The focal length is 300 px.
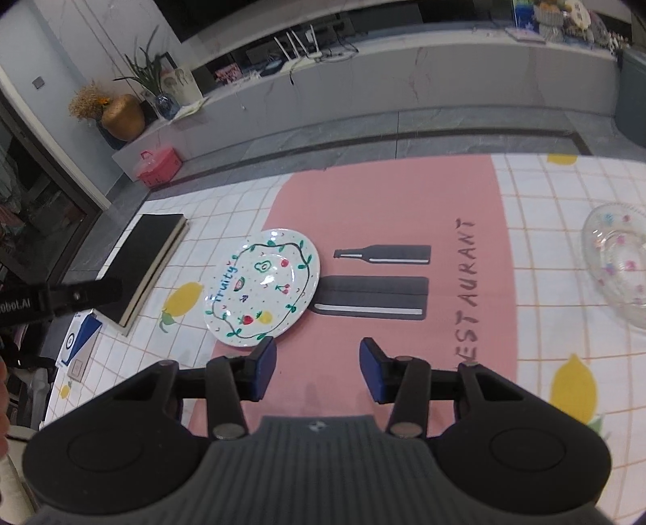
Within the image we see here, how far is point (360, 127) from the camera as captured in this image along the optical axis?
1195 millimetres

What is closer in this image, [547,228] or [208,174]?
[547,228]

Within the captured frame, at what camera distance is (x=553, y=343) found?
0.184 meters

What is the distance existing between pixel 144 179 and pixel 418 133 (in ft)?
5.358

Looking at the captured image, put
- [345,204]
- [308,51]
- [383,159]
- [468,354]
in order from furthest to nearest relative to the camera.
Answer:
[308,51]
[383,159]
[345,204]
[468,354]

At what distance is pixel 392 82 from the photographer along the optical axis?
106.2cm

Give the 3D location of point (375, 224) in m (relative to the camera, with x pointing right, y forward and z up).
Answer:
(0.062, 0.322, 0.051)

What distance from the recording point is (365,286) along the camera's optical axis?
0.922 ft

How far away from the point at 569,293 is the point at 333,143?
1.152 metres

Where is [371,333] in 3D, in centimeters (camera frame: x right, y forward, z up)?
(4.5, 25.3, -5.3)

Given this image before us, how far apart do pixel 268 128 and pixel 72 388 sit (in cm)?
140.5

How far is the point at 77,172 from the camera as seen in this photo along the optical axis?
1.683 meters

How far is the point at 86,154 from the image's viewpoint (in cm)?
170.8

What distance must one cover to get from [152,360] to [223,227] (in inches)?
8.26

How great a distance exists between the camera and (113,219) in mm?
1764

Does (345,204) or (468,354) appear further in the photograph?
(345,204)

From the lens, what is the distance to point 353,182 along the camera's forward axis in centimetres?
37.8

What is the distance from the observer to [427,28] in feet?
3.248

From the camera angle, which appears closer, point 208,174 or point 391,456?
point 391,456

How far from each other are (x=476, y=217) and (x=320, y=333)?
195 mm

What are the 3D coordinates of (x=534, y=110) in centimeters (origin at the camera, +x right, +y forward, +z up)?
(91.9, 90.3, 68.5)

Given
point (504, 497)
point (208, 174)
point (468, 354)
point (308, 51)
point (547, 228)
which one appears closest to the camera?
point (504, 497)

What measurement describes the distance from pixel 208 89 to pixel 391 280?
1801 mm
